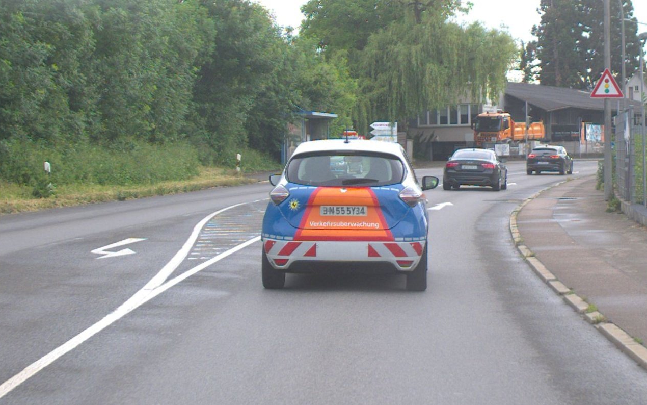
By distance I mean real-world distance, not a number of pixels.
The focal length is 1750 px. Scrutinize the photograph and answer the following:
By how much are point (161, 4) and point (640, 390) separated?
48.7 meters

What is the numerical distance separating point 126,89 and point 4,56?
41.5 feet

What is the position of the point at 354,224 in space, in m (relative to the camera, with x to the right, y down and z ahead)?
(0.30, 0.21, 16.91)

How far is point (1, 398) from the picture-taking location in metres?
10.1

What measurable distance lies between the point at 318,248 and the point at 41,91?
28.8 metres

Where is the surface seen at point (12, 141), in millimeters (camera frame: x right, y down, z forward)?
(-7714, -1504, 43369)

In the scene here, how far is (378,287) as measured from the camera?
668 inches

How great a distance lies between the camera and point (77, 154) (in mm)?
49197

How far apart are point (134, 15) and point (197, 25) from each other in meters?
20.2

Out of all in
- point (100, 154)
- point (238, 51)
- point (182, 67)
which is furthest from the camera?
point (238, 51)

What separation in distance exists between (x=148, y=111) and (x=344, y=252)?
40.4 m

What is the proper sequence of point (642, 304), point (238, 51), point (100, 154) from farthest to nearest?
point (238, 51) → point (100, 154) → point (642, 304)

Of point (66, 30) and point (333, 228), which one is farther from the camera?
point (66, 30)

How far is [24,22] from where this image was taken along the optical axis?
43193 mm

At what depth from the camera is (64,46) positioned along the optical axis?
144 feet

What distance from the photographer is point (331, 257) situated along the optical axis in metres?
16.9

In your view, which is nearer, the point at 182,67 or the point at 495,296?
the point at 495,296

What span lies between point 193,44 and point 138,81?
10.4 metres

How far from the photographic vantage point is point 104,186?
1841 inches

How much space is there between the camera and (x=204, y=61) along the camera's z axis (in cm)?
6997

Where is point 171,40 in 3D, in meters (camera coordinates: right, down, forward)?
(-5.10, -5.40, 58.35)

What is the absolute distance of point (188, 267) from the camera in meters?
20.3

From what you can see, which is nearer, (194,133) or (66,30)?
(66,30)
